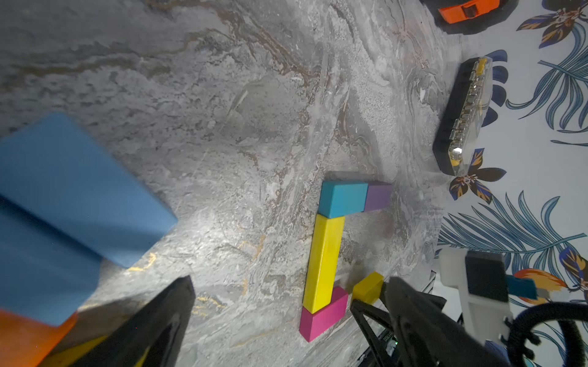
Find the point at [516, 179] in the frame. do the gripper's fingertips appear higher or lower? lower
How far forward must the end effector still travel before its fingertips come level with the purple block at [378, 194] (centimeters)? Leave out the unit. 14.0
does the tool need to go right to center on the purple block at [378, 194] yes
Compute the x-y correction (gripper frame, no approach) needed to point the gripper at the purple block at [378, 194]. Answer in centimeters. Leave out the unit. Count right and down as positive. (10.3, 3.9)
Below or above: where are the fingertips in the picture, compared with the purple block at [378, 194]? below
